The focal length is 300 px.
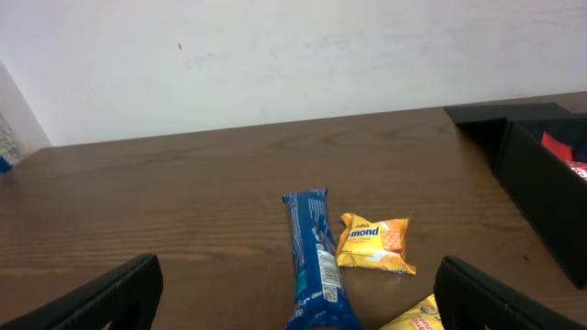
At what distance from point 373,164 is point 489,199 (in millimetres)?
153

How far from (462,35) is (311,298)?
0.541 m

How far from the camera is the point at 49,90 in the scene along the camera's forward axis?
0.581 metres

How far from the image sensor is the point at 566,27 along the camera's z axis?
1.737 ft

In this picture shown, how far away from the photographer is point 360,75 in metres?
0.570

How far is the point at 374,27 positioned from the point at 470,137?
25.2 cm

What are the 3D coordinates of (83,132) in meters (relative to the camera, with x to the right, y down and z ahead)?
(-0.452, -0.070, 0.629)

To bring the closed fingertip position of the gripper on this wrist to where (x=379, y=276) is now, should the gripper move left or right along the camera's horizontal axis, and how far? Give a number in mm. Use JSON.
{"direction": "right", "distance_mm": 80}

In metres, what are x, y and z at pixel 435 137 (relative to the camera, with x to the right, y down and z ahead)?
(0.232, -0.047, 0.495)

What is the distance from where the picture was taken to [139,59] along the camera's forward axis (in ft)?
1.808

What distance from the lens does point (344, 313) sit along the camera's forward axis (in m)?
0.223

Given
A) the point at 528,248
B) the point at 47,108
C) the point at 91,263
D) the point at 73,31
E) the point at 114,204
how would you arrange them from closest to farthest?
1. the point at 528,248
2. the point at 91,263
3. the point at 114,204
4. the point at 73,31
5. the point at 47,108

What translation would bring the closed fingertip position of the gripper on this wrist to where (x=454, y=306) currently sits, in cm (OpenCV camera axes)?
(4.6, 0.6, -1.1)

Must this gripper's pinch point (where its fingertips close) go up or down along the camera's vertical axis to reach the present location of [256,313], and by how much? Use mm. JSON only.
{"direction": "down", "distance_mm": 98}

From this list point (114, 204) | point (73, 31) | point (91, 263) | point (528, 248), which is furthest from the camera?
point (73, 31)

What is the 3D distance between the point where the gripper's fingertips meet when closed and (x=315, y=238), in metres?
0.181

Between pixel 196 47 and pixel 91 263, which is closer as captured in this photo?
pixel 91 263

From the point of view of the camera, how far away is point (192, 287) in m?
0.293

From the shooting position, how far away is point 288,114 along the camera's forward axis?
0.610 m

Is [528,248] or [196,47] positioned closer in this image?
[528,248]

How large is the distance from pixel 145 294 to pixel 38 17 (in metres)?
0.658

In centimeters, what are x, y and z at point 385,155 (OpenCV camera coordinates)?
(13.9, -1.6, 46.3)

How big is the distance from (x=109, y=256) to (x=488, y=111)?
65.0 cm

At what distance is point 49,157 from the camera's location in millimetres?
592

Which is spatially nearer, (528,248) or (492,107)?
(528,248)

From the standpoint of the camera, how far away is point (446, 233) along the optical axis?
0.318 m

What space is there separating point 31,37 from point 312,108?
0.527 m
